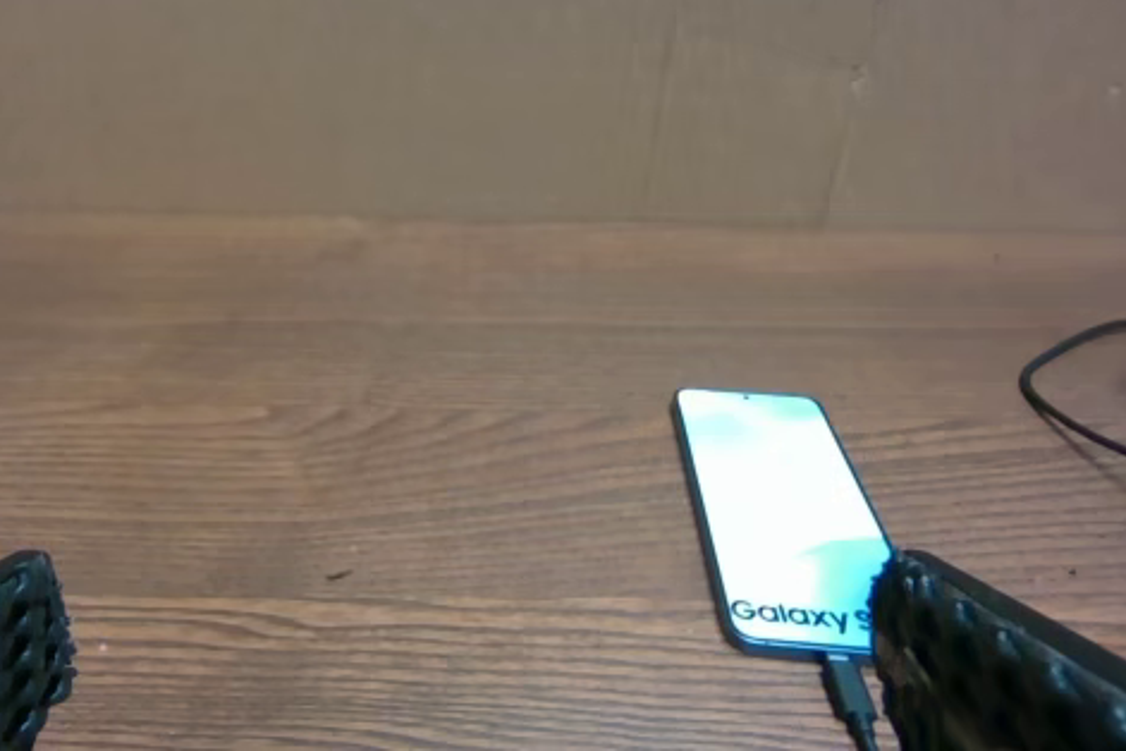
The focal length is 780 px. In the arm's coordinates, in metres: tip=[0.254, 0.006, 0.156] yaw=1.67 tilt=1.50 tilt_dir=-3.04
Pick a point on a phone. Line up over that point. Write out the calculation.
Phone: pixel (794, 539)
Where the gripper would land: below the picture
Offset right in the picture ≈ 0.151 m
Offset up in the picture ≈ 0.170 m
Picture right, in the arm's axes = (cos(yaw), sin(yaw)) = (cos(1.67), sin(1.67)) = (-0.099, 0.995)
Picture up, in the arm's axes = (-sin(yaw), cos(yaw)) = (-0.995, -0.099)
Move = offset right · picture right + offset up · picture up = 0.151 · (-0.099, 0.995) + 0.170 · (-0.995, -0.099) = (-0.184, 0.133) m
Goal = tip + move = (0.254, 0.006) + (-0.184, 0.133) = (0.070, 0.139) m
Length of the move = √((-0.184)² + 0.133²) = 0.227 m
Lined up before the move (within 0.02 m)? 0.227 ≥ 0.02, so no
